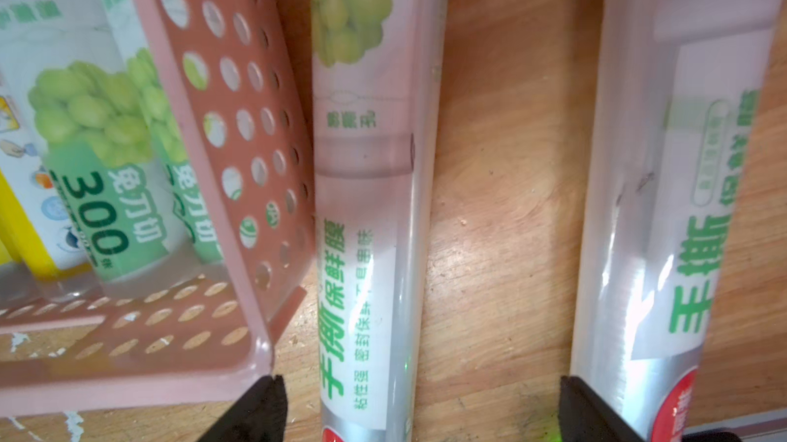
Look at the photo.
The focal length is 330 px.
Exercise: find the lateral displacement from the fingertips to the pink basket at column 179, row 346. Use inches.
Left by 3.4 inches.

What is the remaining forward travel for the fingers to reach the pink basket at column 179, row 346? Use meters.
0.020 meters.

